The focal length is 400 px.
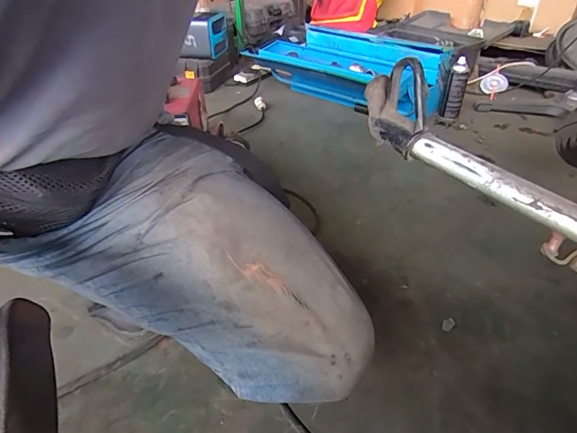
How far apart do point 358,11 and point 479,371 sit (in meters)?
1.76

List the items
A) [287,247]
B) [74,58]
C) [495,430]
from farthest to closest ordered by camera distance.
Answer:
[495,430], [287,247], [74,58]

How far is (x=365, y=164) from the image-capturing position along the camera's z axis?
106.2 centimetres

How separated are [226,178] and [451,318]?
0.44 metres

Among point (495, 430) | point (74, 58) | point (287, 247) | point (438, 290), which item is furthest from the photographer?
point (438, 290)

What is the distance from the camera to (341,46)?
1420mm

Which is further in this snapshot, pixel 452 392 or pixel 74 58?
pixel 452 392

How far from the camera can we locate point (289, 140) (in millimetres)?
1208

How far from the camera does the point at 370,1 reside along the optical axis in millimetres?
1927

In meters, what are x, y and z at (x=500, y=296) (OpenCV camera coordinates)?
(0.354, 0.133, 0.666)

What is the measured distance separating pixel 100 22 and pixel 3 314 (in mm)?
172

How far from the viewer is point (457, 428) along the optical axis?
0.50 meters

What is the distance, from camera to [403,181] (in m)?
1.02

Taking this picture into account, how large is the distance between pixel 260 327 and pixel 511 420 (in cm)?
37.8

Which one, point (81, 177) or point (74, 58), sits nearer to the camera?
point (74, 58)

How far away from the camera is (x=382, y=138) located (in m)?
0.33

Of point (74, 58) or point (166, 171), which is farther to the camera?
point (166, 171)

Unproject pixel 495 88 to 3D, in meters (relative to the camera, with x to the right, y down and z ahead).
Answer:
(0.788, -0.486, 1.524)

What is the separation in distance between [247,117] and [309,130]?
233 millimetres

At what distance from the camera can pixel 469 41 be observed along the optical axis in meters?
1.65

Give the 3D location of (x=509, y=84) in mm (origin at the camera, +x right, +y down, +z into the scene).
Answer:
(859, -513, 1555)

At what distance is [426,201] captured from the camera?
94.4 cm

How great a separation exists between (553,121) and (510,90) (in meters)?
0.36
